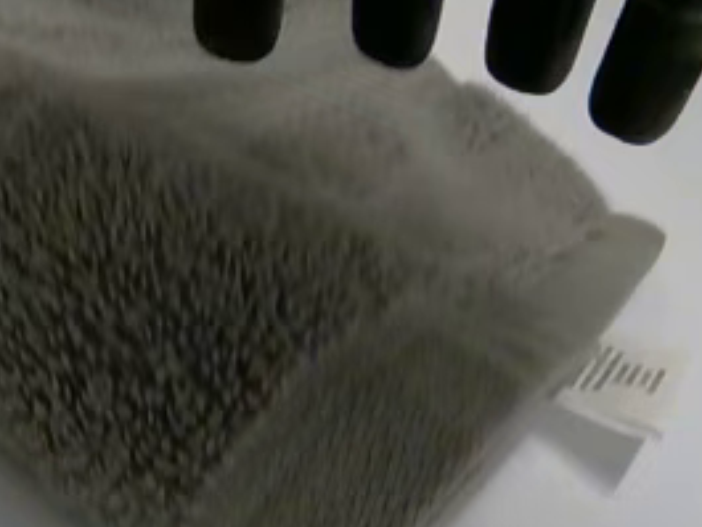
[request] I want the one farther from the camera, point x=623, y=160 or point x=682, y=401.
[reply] Point x=623, y=160.
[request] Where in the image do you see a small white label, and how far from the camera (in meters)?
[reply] x=618, y=380, 0.39 m
